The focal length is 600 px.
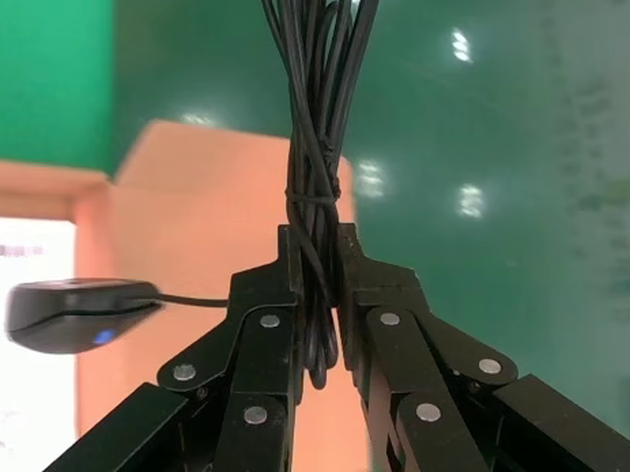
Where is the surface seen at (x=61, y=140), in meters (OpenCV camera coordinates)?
(-0.185, -0.069, 0.423)

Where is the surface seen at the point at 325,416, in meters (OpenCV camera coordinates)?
(0.008, 0.144, 0.474)

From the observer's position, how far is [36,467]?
36.4cm

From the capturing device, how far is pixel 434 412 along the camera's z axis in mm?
89

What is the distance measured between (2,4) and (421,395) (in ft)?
1.456

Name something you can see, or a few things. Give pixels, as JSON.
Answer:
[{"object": "cord", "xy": [321, 70]}, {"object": "mouse", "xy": [75, 313]}]

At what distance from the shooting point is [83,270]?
0.385m

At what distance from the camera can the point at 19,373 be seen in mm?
364

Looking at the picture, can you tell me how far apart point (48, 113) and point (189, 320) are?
184mm

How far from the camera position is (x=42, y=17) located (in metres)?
0.434

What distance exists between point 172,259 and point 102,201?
0.058 meters

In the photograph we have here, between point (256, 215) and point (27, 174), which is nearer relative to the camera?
point (27, 174)

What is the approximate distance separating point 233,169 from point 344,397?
0.208 m

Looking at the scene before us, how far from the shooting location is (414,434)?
8.5 cm

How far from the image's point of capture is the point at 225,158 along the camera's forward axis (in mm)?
432

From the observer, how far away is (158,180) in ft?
1.292

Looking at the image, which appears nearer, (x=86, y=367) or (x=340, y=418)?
(x=86, y=367)
